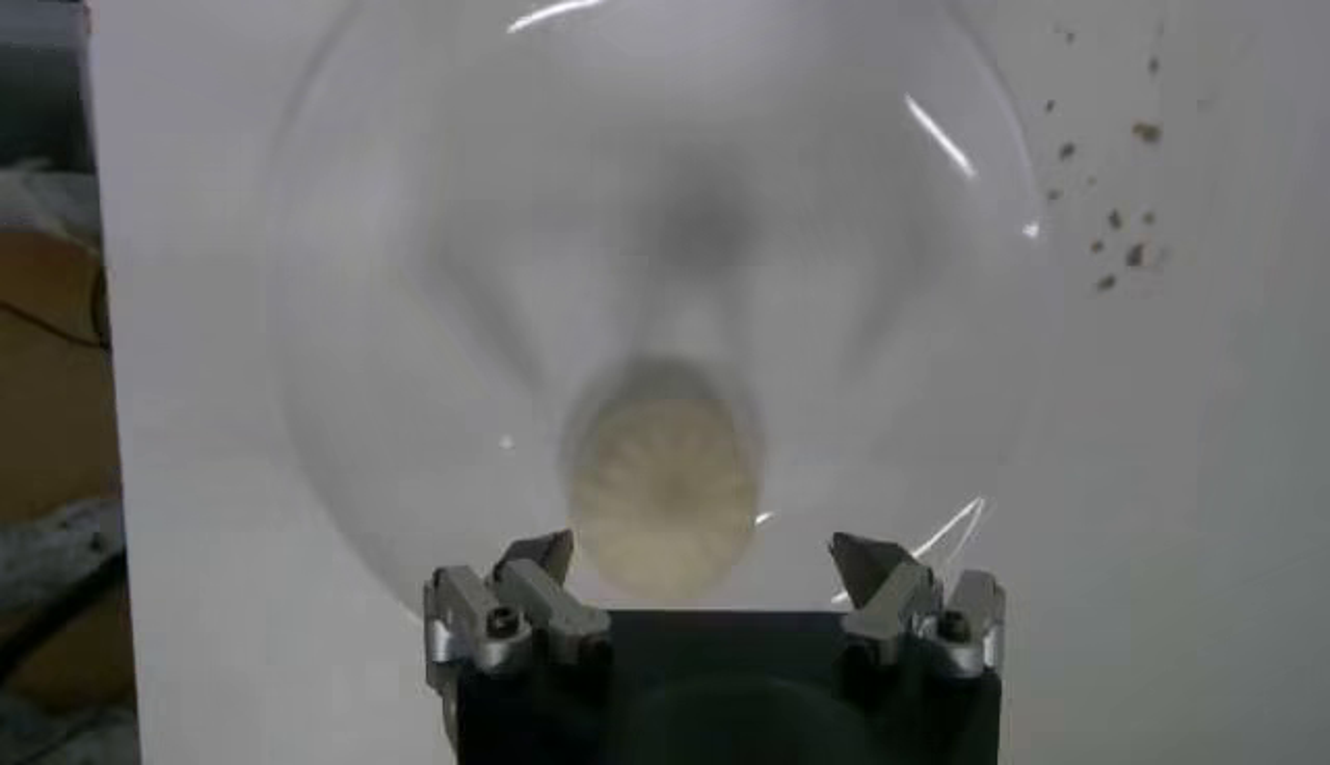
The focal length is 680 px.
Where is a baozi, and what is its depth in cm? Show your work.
Pixel: (663, 483)
Edges: (572, 498), (755, 498)
Span in pixels = 755 − 572 = 183 px
True span ≈ 8.1 cm
Distance = focal length × true span / span in pixels = 680 × 8.1 / 183 = 30.1 cm
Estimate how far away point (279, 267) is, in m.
0.266
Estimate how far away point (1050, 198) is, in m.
0.306
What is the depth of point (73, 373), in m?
0.881
